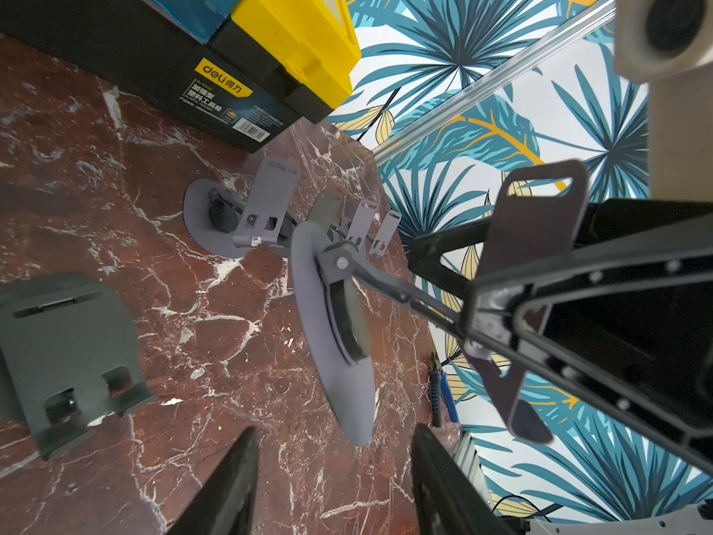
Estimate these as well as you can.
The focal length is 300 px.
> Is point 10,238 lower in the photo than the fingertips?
no
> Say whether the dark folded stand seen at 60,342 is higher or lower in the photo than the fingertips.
higher
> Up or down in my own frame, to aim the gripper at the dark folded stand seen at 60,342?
down
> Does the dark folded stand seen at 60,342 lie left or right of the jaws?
left
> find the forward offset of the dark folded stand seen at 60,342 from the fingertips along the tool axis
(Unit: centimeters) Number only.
7.8
